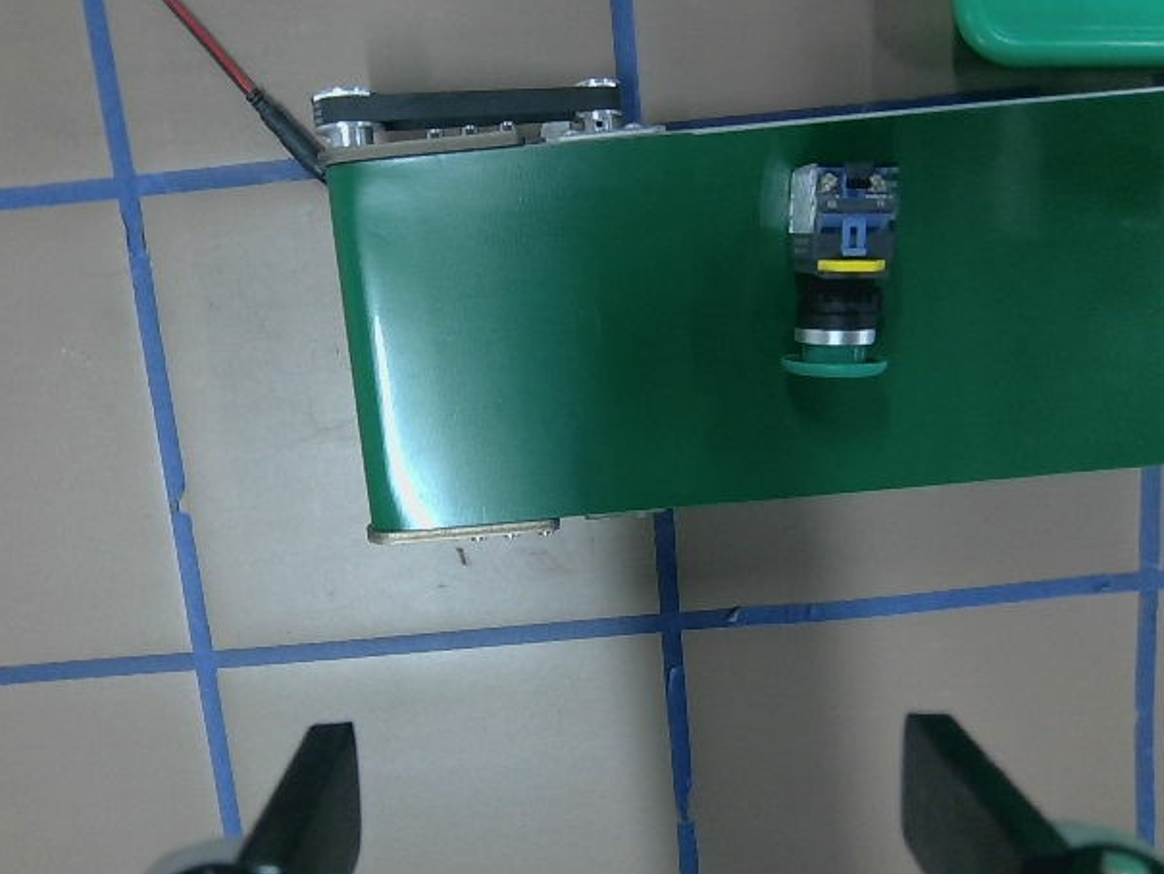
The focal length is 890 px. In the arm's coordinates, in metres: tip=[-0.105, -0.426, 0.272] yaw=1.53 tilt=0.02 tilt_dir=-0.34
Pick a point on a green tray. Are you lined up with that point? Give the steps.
Green tray: pixel (1030, 8)
Going straight down, the gripper lands at: (591, 488)
Offset right in the picture ≈ 0.200 m
Offset up in the picture ≈ 0.202 m
Picture right, in the arm's axes = (cos(yaw), sin(yaw)) = (cos(1.53), sin(1.53)) = (0.041, 0.999)
Picture up, in the arm's axes = (-sin(yaw), cos(yaw)) = (-0.999, 0.041)
Move = offset right × picture right + offset up × picture up = 0.200 × (0.041, 0.999) + 0.202 × (-0.999, 0.041) = (-0.194, 0.208) m
Target = tip + move = (-0.105, -0.426) + (-0.194, 0.208) = (-0.299, -0.218) m
Distance to move = √((-0.194)² + 0.208²) = 0.284 m
Lined up (within 0.02 m)? 0.284 ≥ 0.02, so no
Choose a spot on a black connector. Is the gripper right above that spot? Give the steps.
Black connector: pixel (293, 135)
Going straight down, the gripper lands at: (591, 488)
Offset right in the picture ≈ -0.132 m
Offset up in the picture ≈ 0.154 m
Picture right, in the arm's axes = (cos(yaw), sin(yaw)) = (cos(1.53), sin(1.53)) = (0.041, 0.999)
Picture up, in the arm's axes = (-sin(yaw), cos(yaw)) = (-0.999, 0.041)
Move = offset right × picture right + offset up × picture up = -0.132 × (0.041, 0.999) + 0.154 × (-0.999, 0.041) = (-0.159, -0.126) m
Target = tip + move = (-0.105, -0.426) + (-0.159, -0.126) = (-0.264, -0.552) m
Distance to move = √((-0.159)² + (-0.126)²) = 0.203 m
Lined up (within 0.02 m)? 0.203 ≥ 0.02, so no
